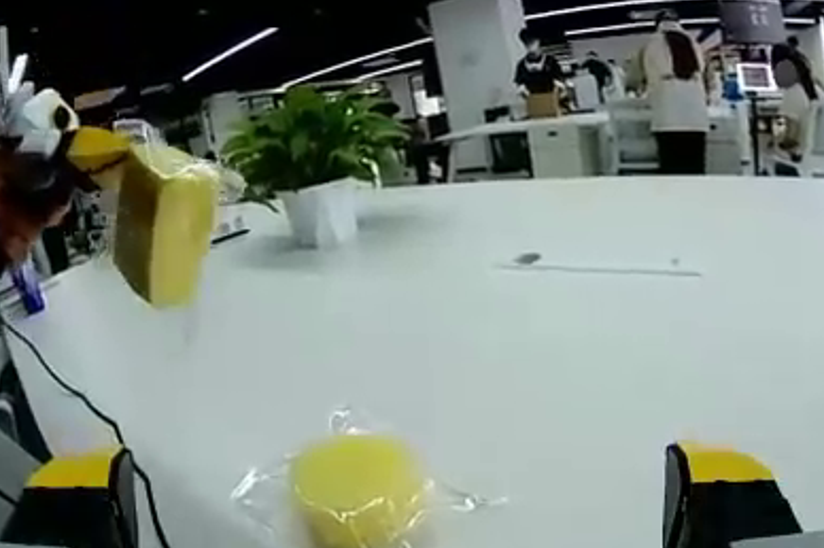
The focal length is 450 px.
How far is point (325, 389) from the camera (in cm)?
40.5
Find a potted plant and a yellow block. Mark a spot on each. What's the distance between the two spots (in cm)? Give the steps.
Potted plant: at (304, 153), depth ≈ 80.0 cm
Yellow block: at (357, 483), depth ≈ 23.2 cm
Offset across the image ≈ 35.2 cm
Depth offset = 80.0 - 23.2 = 56.8 cm
Distance = sqrt(offset across the image^2 + depth offset^2) = sqrt(35.2^2 + 56.8^2) = 66.8 cm
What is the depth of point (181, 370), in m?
0.488
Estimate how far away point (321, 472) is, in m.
0.247
